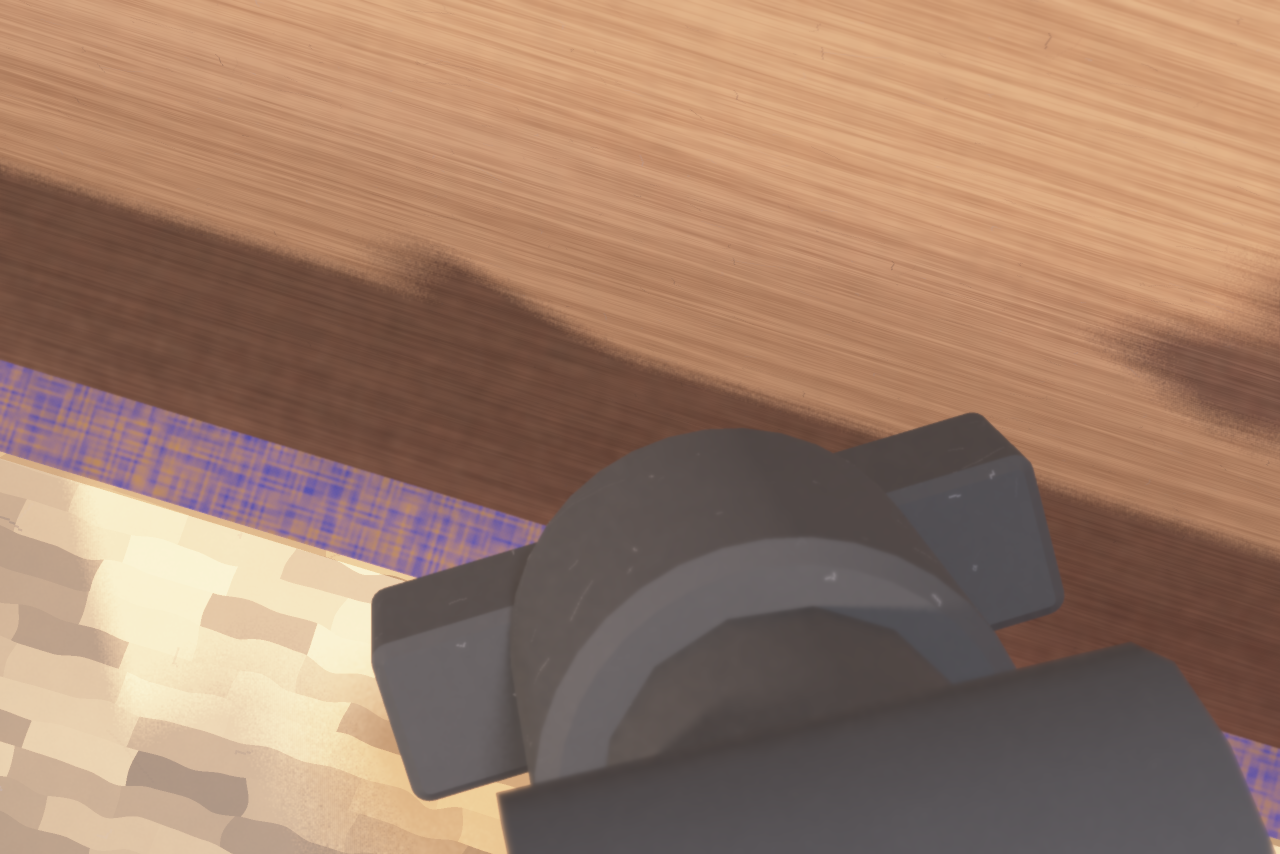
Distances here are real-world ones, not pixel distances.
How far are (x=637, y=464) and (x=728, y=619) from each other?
0.060m

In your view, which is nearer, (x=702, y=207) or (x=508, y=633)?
(x=508, y=633)

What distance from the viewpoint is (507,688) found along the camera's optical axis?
0.418 m

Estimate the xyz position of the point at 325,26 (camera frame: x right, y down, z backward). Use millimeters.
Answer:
(-80, -102, -648)

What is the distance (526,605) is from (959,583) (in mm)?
75

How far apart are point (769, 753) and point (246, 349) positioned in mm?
898

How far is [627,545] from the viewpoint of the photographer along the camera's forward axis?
36.5 cm

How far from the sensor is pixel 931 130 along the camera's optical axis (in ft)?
1.935

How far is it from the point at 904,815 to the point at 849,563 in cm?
8.7

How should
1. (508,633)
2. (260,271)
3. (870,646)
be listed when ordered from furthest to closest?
(260,271), (508,633), (870,646)

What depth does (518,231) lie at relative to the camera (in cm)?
79.5

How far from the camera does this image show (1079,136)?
56.5cm

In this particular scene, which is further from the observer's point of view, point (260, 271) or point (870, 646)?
point (260, 271)

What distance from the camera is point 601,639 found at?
0.345 metres

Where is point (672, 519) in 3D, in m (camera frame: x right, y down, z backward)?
(0.005, 0.013, -0.366)

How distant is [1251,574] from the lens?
978mm

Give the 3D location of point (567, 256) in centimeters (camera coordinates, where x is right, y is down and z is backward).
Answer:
(-2.3, -5.4, -80.8)

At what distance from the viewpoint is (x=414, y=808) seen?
2.186 feet

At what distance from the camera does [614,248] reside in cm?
78.0

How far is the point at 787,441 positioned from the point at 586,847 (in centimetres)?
14.9

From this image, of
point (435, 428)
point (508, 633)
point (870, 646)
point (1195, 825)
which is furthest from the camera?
point (435, 428)

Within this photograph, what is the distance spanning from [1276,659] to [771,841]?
0.929 meters

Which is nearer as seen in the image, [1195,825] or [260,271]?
[1195,825]
